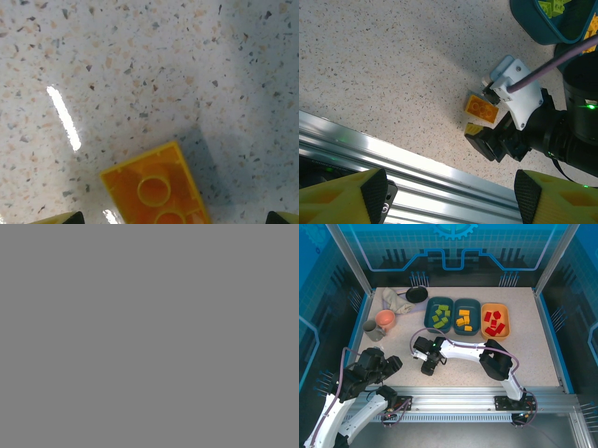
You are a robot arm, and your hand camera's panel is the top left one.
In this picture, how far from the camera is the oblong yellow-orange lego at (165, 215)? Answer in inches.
3.6 inches
